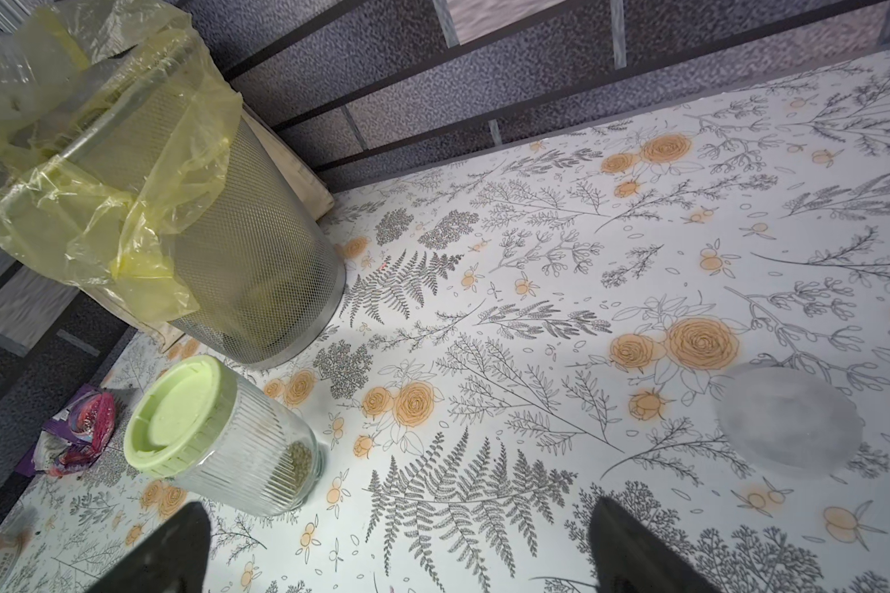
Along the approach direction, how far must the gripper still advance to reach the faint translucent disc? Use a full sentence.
Ignoring sideways offset, the faint translucent disc is ahead of the fingertips along the gripper's pointing direction by 11.0 cm.
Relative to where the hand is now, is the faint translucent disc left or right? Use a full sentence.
To bring the tool in line with the faint translucent disc, nudge it right.
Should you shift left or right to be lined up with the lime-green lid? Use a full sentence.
To center on the lime-green lid, the arm must translate left.
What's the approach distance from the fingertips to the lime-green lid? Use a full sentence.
Moving straight along its axis, the tool tip reaches the level of the lime-green lid after 14.8 cm.
